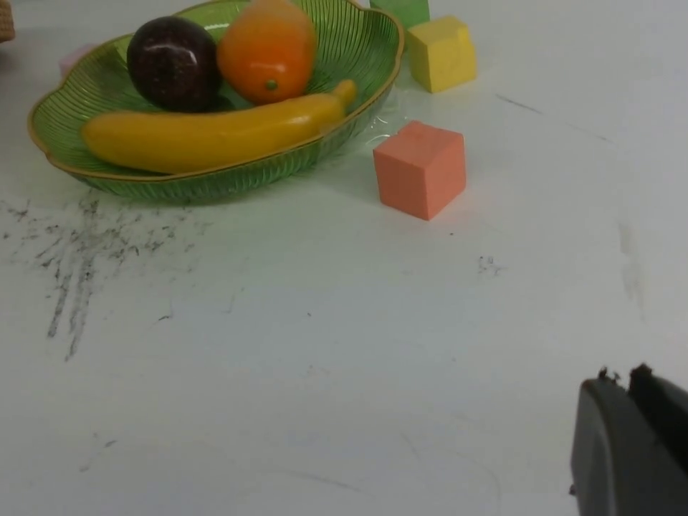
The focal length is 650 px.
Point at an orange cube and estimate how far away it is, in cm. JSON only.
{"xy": [420, 169], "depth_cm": 32.8}
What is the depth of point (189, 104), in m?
0.439
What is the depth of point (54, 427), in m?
0.287
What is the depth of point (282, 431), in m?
0.267
